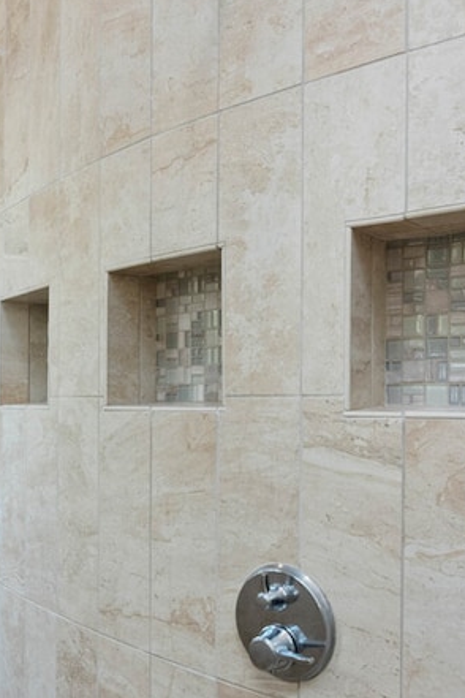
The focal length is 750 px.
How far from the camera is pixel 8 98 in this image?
164 centimetres

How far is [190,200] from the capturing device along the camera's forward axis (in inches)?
43.8

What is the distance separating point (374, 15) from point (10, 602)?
4.15 feet

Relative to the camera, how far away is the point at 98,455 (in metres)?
1.24

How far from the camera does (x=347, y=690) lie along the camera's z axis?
0.89m

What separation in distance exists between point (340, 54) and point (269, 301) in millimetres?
306

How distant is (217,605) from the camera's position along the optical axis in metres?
1.03

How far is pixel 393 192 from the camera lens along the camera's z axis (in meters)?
0.90

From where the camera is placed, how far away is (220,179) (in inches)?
42.2

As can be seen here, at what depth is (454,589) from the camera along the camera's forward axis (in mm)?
824

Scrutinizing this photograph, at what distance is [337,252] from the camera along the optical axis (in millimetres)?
938

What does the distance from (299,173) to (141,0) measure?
0.46m

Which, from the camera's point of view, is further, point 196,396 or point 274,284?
point 196,396

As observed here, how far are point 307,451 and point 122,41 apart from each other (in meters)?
0.75

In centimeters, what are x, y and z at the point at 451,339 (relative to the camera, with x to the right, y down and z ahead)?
(26, -1, 94)

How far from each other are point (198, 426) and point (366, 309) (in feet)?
0.96

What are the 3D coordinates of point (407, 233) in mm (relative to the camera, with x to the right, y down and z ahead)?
(210, -138, 956)

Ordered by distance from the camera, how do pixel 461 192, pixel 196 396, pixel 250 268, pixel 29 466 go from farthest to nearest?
pixel 29 466 → pixel 196 396 → pixel 250 268 → pixel 461 192

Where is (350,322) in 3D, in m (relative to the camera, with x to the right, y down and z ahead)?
(0.14, -0.03, 0.92)

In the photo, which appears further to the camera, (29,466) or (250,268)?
(29,466)

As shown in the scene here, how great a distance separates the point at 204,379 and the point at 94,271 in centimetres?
27

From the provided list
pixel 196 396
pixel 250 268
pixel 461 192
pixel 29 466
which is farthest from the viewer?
pixel 29 466
